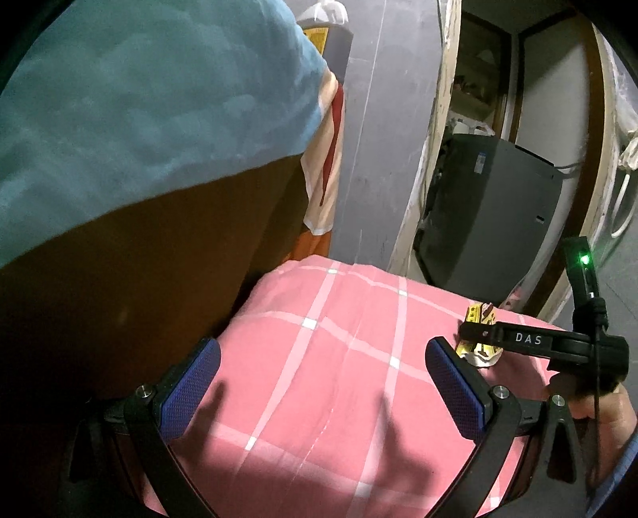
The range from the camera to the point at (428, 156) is 515 mm.
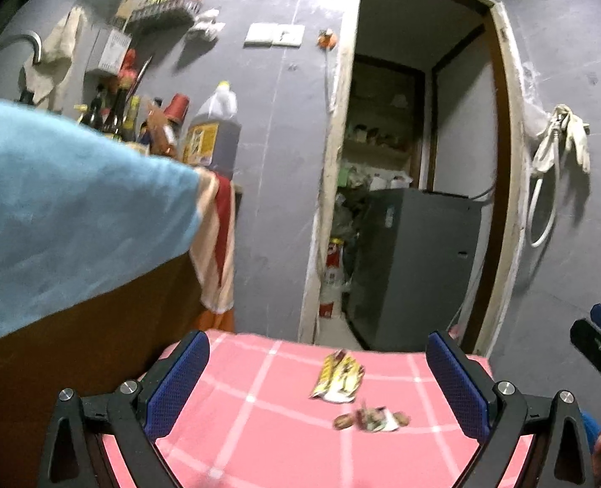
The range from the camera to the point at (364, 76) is 1815 mm.
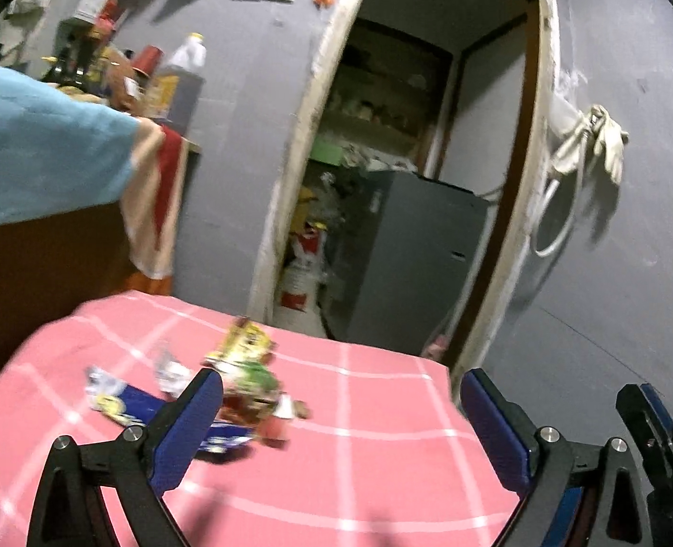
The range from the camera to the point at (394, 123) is 1840 mm.
